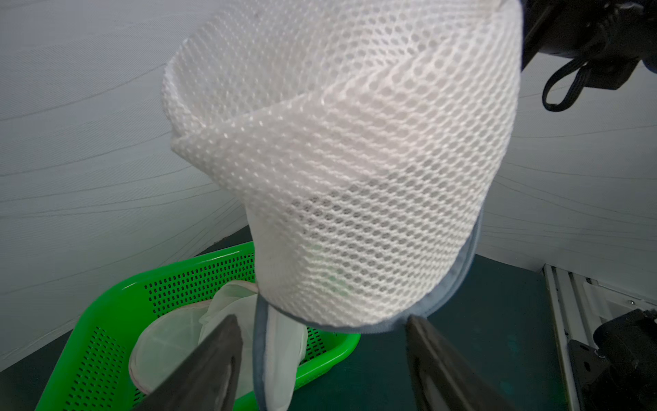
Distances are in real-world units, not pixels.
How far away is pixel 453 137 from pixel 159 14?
566 millimetres

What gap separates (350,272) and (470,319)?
1.577 feet

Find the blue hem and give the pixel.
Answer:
(459, 271)

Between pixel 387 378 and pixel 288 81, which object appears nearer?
pixel 288 81

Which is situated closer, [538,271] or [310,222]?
[310,222]

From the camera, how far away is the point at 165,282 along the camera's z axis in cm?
39.9

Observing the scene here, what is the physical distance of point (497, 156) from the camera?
0.082 m

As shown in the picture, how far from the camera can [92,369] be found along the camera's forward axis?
298mm

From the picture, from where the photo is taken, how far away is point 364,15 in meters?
0.063

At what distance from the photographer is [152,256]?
0.516 m

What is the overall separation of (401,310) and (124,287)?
1.512 feet

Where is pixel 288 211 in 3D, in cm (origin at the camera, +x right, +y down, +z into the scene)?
(-1.1, 0.4, 7.0)

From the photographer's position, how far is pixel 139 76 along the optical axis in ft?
1.362

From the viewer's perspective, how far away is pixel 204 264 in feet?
1.383

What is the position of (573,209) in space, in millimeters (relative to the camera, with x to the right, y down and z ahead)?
(530, 23, 490)

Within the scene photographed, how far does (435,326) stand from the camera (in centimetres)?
42.2

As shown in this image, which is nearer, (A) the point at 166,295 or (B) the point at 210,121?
(B) the point at 210,121

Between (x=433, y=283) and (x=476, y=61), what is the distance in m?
0.074
